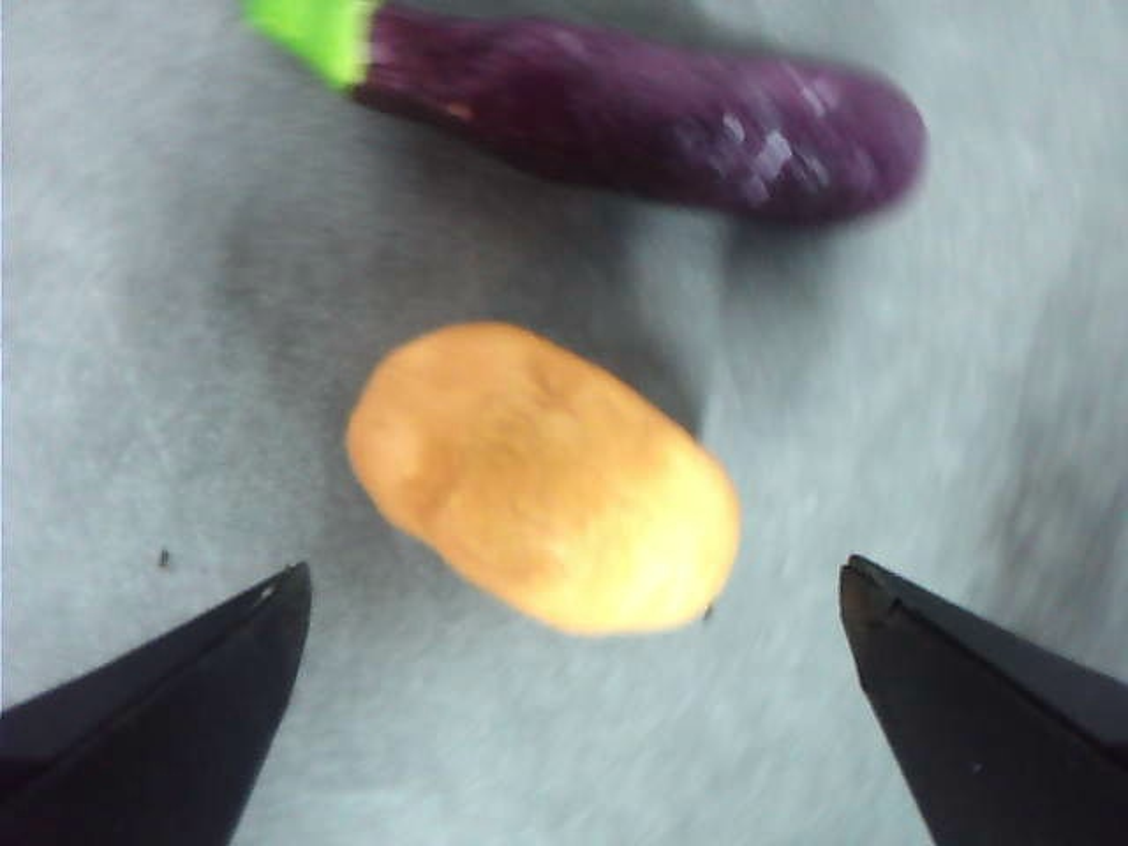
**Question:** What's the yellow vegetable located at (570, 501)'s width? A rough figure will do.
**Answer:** 5 centimetres

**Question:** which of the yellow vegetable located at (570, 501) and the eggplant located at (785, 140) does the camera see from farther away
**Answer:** the eggplant

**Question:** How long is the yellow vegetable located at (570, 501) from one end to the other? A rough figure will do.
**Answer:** 9 centimetres

